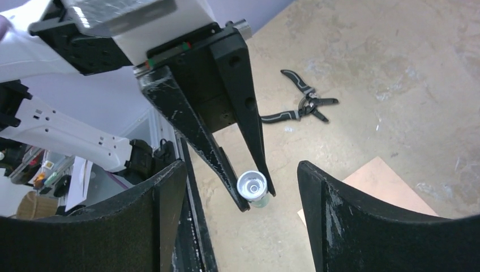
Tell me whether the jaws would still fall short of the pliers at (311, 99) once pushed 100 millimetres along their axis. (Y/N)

Y

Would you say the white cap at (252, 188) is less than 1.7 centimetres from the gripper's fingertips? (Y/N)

N

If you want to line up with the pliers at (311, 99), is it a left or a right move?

right

